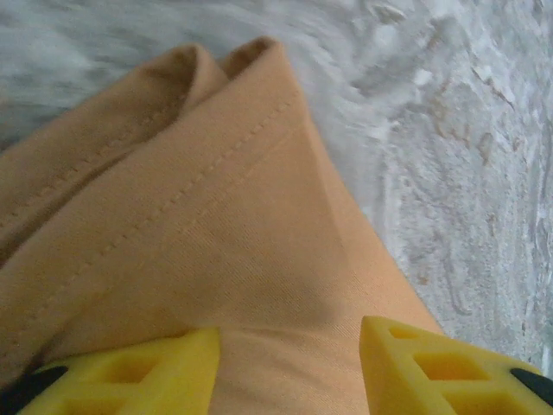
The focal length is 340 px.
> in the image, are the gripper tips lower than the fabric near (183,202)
yes
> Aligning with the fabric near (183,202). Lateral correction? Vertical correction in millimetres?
24 millimeters to the left; 38 millimeters up
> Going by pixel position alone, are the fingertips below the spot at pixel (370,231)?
yes
